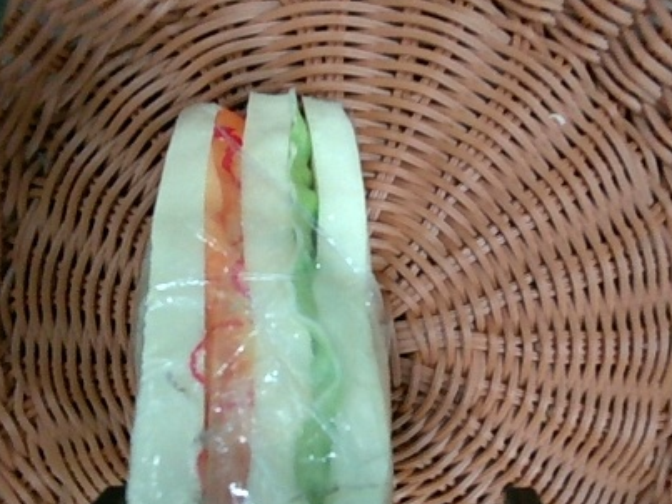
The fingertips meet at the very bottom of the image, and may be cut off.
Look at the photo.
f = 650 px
<question>State the up/down offset of the sandwich seen at (257,418) from the gripper's pointing line in the end effector's frame. I need it in cm. Round it.</question>
<answer>up: 4 cm</answer>
<question>How far across, left or right, is the basket seen at (639,219) from the jaws in cm? Round it.</question>
<answer>right: 9 cm</answer>
<question>Need the vertical delta between the gripper's pointing axis and the basket seen at (639,219) in gripper coordinates. I need it in cm. Round it.</question>
<answer>up: 7 cm</answer>
<question>Left or right: which way must the jaws travel to line up with the sandwich seen at (257,418)?</question>
<answer>left</answer>
